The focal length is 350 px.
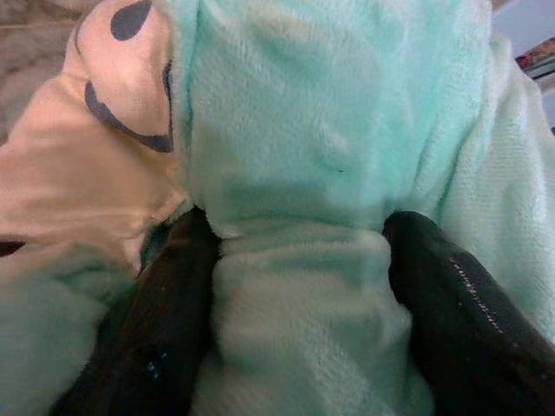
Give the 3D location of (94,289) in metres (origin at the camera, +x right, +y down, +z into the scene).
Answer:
(-0.044, 0.019, 0.082)

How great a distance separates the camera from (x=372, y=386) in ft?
0.203

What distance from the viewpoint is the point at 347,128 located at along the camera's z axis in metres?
0.070

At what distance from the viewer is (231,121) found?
0.069 metres

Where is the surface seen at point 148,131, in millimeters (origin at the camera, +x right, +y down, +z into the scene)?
(-36, -21, 94)

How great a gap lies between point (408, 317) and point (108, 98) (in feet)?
0.301

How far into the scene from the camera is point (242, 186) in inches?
2.87

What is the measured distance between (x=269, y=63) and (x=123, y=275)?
0.215 ft

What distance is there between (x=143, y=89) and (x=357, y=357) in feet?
0.262

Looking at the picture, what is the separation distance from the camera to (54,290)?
0.233 ft

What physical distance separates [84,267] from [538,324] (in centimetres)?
10.8

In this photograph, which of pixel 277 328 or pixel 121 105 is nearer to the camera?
pixel 277 328

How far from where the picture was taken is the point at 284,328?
6.3cm

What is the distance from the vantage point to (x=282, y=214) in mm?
77

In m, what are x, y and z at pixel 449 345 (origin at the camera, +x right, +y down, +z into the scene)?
(0.031, 0.025, 0.063)

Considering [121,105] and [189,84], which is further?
[121,105]

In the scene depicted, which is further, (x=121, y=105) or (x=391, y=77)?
(x=121, y=105)

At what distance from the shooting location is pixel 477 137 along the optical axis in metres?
0.100

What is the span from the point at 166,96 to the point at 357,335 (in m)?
0.069

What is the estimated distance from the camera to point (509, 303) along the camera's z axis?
0.203ft

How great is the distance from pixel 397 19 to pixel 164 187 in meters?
0.078
